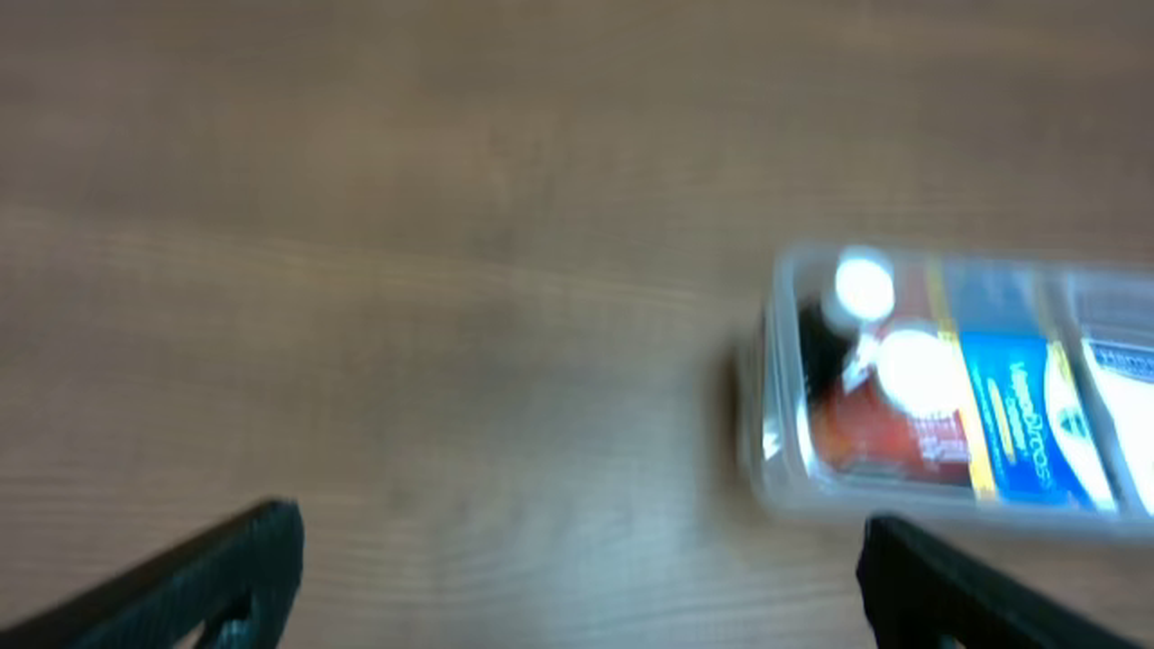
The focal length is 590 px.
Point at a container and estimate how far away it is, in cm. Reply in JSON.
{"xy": [920, 372], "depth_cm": 24.6}
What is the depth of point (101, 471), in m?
0.328
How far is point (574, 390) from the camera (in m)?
0.372
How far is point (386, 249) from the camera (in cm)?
40.8
